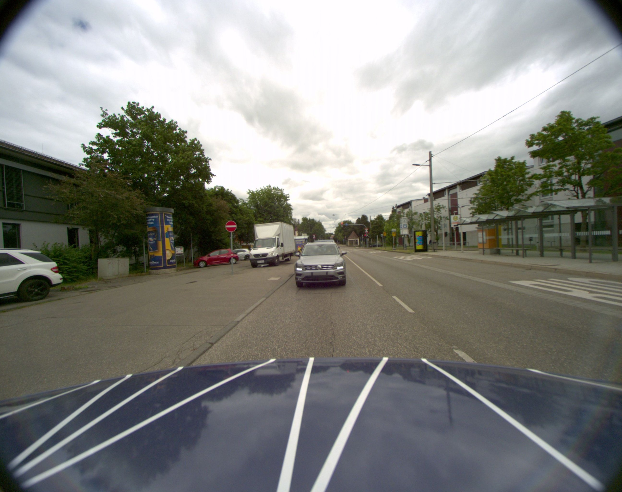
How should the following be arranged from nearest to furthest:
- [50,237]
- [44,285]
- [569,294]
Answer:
[569,294] → [44,285] → [50,237]

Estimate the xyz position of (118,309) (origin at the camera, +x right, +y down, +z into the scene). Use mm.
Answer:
(-5705, 1793, 6423)

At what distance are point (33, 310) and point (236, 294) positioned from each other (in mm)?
6129

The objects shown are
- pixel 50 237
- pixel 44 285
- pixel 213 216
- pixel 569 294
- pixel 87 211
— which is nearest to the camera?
pixel 569 294

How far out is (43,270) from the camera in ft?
25.1

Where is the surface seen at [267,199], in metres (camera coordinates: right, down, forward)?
(-11.05, -12.09, 53.83)

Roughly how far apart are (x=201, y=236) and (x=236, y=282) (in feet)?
60.0

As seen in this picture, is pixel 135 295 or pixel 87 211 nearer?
pixel 135 295

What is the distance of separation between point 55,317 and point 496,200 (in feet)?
123

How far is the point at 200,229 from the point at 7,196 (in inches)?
478

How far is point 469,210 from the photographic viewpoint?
3561cm

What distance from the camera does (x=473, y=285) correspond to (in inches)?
307

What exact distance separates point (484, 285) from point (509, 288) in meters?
0.80

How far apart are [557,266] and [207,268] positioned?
70.6ft

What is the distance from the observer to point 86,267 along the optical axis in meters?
12.9

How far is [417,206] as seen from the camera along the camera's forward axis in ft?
169

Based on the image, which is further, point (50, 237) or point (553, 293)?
point (50, 237)

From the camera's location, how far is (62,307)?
23.1ft

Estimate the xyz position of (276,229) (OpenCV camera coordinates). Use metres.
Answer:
(-2.85, -1.50, 17.29)

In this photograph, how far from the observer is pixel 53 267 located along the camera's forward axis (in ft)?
26.3

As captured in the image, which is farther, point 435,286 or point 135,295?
point 135,295

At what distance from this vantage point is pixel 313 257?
9.66 meters

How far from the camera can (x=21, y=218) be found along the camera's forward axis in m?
13.0
